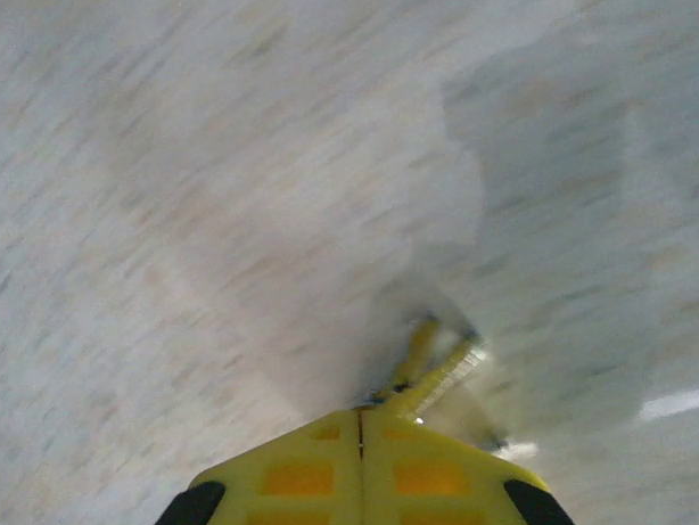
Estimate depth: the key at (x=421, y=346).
0.095m.
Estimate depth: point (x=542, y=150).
0.078m.
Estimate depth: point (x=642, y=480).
0.087m.
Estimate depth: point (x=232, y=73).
0.093m.
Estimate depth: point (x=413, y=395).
0.097m.
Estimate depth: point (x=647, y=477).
0.086m.
